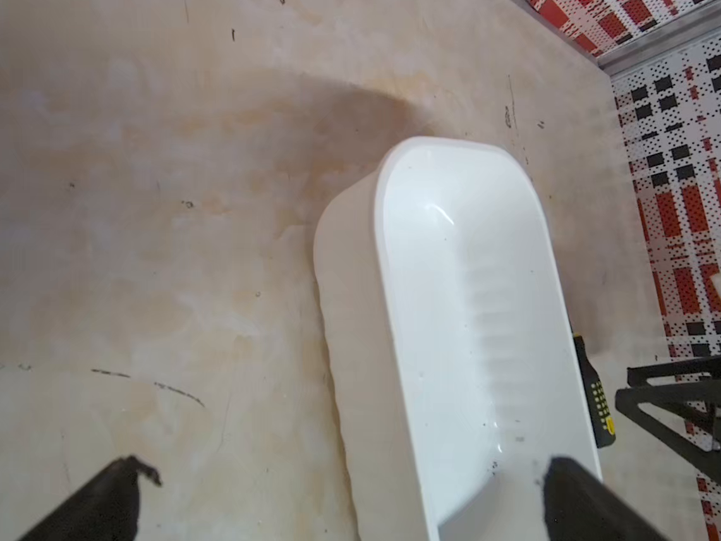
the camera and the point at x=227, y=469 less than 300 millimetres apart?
Yep
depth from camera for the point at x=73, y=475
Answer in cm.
15.4
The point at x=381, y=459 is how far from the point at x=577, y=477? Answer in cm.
12.8
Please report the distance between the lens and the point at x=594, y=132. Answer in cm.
59.7
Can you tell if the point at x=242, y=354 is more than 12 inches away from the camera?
Nope
